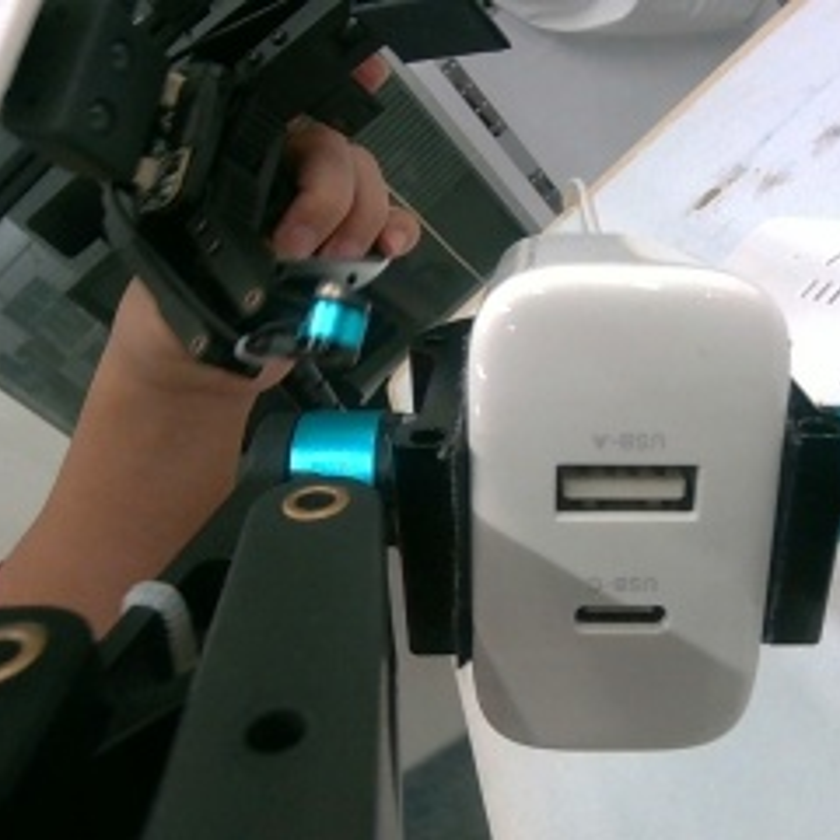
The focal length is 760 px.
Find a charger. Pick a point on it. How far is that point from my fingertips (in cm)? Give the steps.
Where the fingertips would meet: pixel (591, 463), depth ≈ 11.2 cm
Charger: pixel (624, 509), depth ≈ 7.9 cm
Ahead = object depth - fingertip depth = 7.9 - 11.2 = -3.3 cm
Right of the fingertips ≈ 0.1 cm
Down from the fingertips ≈ 0.3 cm
Distance = sqrt(ahead^2 + right^2 + down^2) = sqrt((-3.3)^2 + 0.1^2 + 0.3^2) = 3.3 cm
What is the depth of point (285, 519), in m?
0.070
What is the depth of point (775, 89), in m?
0.456
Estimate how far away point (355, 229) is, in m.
0.251
